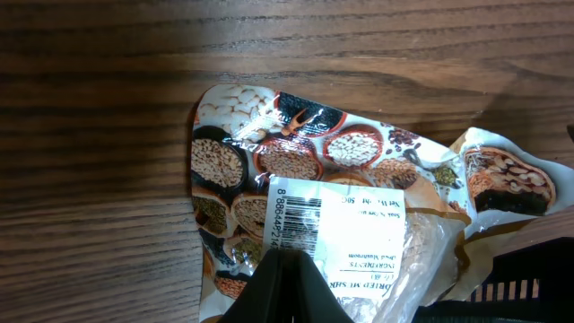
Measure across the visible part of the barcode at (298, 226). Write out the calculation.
Real size ≈ 1.2 cm
Edges: (283, 225), (318, 228)
Size in pixels = √((318 − 283)² + (228 − 225)²) = 35 px
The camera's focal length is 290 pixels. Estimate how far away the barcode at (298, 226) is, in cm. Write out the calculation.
Depth = focal length × real size ÷ size in pixels = 290 × 1.2 ÷ 35 = 9.9 cm
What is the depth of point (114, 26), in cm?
8.1
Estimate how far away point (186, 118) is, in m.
0.096
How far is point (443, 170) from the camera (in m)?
0.125
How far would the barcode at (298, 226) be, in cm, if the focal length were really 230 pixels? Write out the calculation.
Depth = focal length × real size ÷ size in pixels = 230 × 1.2 ÷ 35 = 7.9 cm
